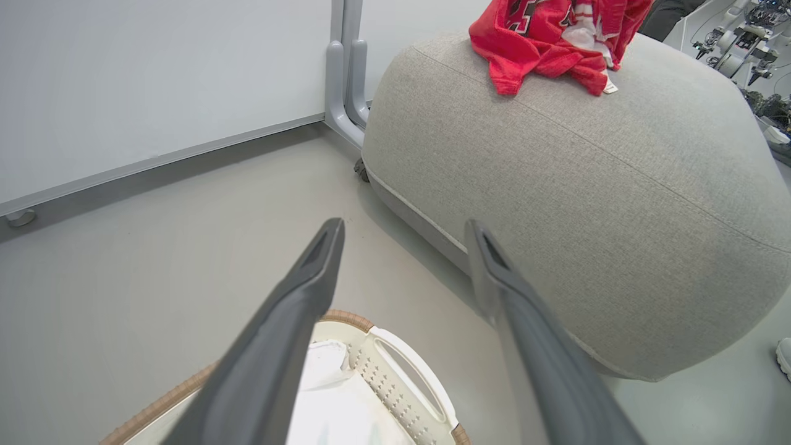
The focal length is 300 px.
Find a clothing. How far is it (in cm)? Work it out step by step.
Position in the image: (537, 42)
Opposite edges: (473, 48), (626, 48)
Size in the image = 626 − 473 = 153 px
Physical size ≈ 18.7 cm
Depth = focal length × physical size / size in the image = 300 × 18.7 / 153 = 36.7 cm
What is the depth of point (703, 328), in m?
0.29
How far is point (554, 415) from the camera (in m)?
0.05
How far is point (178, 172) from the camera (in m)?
0.59
